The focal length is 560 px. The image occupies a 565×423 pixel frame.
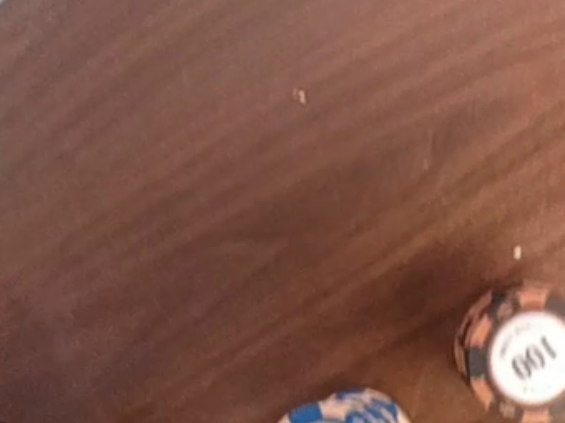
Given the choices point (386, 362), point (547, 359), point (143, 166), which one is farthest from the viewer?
point (143, 166)

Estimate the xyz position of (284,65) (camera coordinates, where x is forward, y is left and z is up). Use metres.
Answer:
(0.242, 0.000, 0.064)

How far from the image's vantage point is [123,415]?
229 millimetres

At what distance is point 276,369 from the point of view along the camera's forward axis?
212 mm

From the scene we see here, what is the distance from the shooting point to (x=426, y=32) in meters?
0.225

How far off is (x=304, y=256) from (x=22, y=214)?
155mm

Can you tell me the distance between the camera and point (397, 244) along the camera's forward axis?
0.685ft

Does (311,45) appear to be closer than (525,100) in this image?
No

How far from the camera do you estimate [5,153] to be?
28.6cm

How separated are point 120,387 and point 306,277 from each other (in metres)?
0.097

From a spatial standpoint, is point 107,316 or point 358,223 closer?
point 358,223

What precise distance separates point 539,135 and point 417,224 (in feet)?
0.197

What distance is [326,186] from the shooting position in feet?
0.731

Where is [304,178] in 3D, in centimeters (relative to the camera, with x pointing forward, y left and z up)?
(22.7, -0.9, 1.3)

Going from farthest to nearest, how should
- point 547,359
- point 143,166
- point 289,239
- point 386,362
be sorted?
point 143,166 > point 289,239 > point 386,362 > point 547,359

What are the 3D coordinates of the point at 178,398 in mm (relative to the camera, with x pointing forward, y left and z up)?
(223, 45, -78)

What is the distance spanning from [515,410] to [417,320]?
0.195ft

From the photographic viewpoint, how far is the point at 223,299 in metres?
0.226

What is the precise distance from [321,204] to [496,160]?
0.233ft

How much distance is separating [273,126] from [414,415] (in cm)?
13.0

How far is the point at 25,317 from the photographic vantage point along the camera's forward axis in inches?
10.12

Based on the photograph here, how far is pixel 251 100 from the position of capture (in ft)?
0.797

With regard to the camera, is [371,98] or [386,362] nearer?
[386,362]
